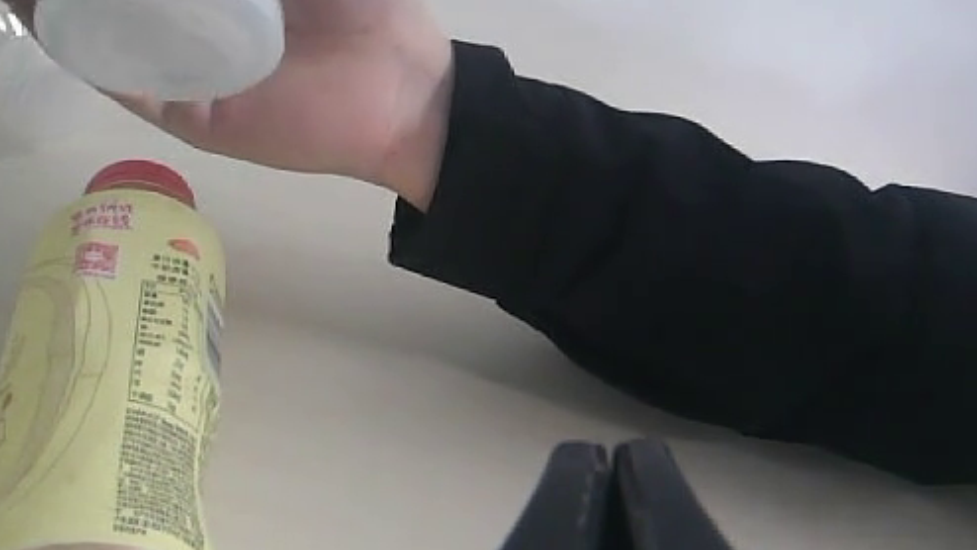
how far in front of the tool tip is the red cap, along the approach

24.2 centimetres

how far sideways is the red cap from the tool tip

left 16.5 centimetres

